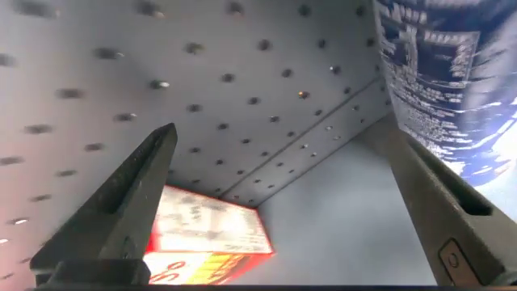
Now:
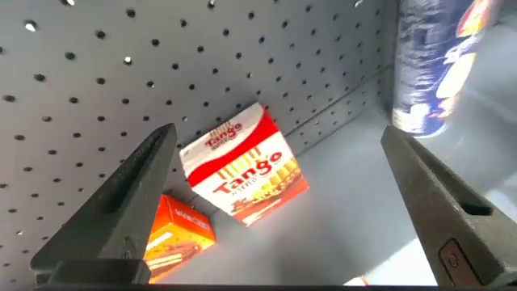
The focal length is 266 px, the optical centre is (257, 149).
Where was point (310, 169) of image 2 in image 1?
[278, 226]
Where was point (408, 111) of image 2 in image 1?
hidden
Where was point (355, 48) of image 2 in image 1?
[312, 51]
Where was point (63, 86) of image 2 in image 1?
out of view
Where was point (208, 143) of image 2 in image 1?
hidden
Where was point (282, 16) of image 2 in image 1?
[84, 37]
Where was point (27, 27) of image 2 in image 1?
out of view
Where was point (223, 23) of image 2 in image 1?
out of view
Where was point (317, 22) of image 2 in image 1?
[191, 25]
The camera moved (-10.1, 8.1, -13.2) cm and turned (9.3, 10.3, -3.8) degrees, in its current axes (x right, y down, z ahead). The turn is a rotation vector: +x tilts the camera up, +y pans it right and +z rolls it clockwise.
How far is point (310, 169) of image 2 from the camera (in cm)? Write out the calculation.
In image 1: (278, 226)
Lens distortion: small
With the camera's turn undone = (278, 226) rotated by (-9.3, -10.3, 3.8) degrees = (223, 276)
Disparity in y = 276 - 169 = 107 px
Pixels from centre = 276 - 149 = 127 px
Depth = (focal length * move down - pixels from centre * move ahead) / disparity = (266 * 8.1 - 127 * (-13.2)) / 107 = (2154.6 - (-1676.4)) / 107 = 3831 / 107 = 35.8 cm
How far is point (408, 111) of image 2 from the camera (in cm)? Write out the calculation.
In image 1: hidden, so can't triangulate
Depth by eye: about 29.6 cm
